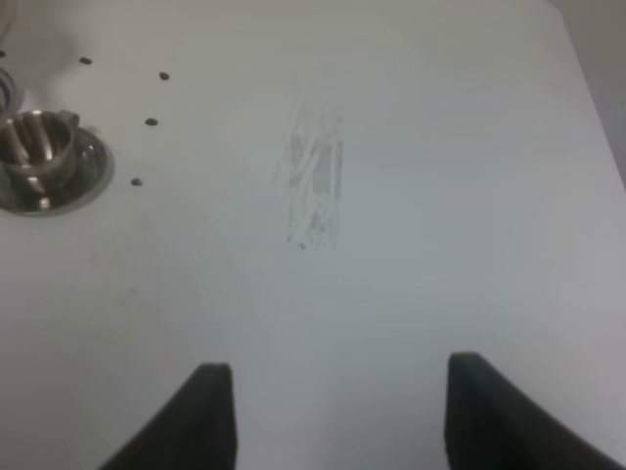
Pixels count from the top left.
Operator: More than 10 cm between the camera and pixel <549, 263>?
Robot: yes
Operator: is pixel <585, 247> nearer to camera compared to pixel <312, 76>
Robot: yes
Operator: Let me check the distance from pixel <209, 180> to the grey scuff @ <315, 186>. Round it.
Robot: 6 cm
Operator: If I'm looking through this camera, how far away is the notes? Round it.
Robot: not in view
